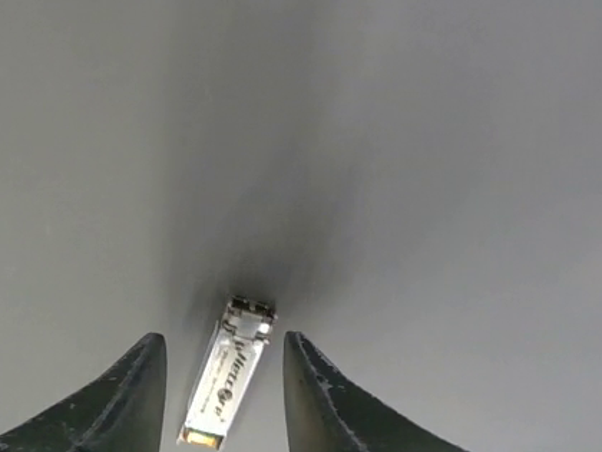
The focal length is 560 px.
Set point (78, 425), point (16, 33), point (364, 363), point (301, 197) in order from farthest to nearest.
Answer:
point (364, 363) > point (301, 197) > point (16, 33) > point (78, 425)

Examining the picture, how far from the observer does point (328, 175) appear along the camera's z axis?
140mm

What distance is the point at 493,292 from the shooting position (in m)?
0.158

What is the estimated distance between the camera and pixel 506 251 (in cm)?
15.4

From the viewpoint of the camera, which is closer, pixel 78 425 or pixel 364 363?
pixel 78 425

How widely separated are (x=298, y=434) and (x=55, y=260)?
0.253 ft

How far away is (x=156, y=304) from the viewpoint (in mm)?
149

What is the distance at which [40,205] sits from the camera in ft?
0.443

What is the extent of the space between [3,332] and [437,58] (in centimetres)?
13.3

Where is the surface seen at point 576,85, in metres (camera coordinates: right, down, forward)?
(0.063, -0.032, 0.138)

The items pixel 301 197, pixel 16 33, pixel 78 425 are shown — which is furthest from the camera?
pixel 301 197

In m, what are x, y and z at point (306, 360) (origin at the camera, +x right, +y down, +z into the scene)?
(0.001, 0.029, 0.121)

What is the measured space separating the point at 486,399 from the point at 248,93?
0.115 m

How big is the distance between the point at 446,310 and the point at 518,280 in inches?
0.80

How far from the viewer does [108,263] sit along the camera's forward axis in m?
0.143

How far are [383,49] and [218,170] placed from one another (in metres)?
0.046

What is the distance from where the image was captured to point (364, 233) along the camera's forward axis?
147 mm

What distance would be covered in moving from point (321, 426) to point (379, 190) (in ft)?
0.225

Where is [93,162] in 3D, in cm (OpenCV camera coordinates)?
(-5.0, -1.5, 13.2)

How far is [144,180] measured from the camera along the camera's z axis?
0.135 m

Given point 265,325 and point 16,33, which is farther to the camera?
point 265,325

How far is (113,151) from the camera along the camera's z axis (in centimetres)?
13.2

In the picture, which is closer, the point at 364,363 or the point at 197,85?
the point at 197,85
